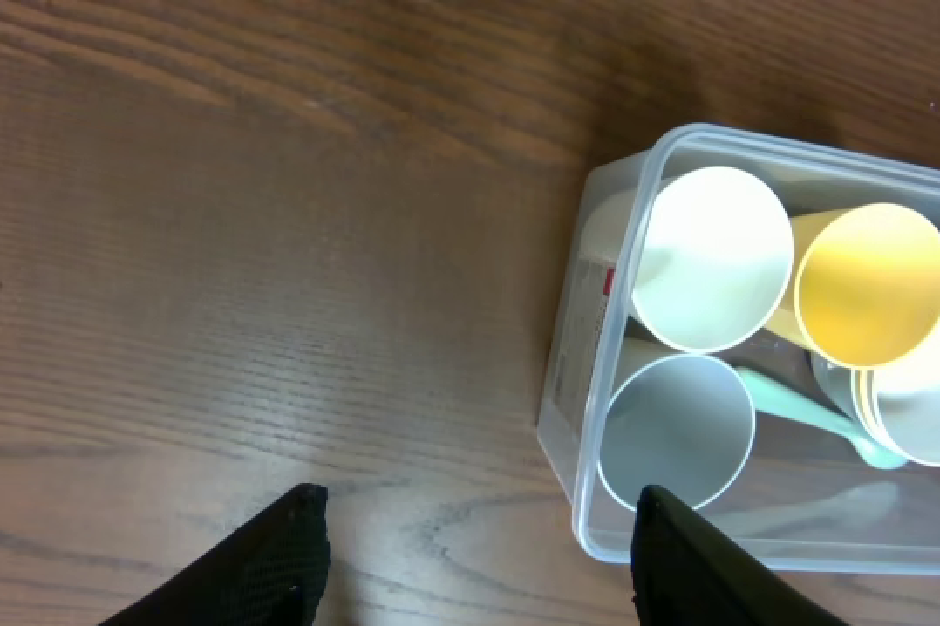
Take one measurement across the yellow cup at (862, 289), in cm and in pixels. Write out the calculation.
Physical size ≈ 7.3 cm
Edge pixels: (844, 364), (883, 205)
Apparent size = √((883 - 844)² + (364 - 205)²) = 164 px
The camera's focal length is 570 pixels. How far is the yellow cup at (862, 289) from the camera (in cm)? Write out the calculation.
Distance = focal length · physical size / apparent size = 570 · 7.3 / 164 = 25.4 cm
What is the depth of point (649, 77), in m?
0.306
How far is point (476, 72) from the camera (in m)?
0.289
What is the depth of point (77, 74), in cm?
25.8
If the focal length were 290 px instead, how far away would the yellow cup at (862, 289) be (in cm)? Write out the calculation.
Distance = focal length · physical size / apparent size = 290 · 7.3 / 164 = 12.9 cm
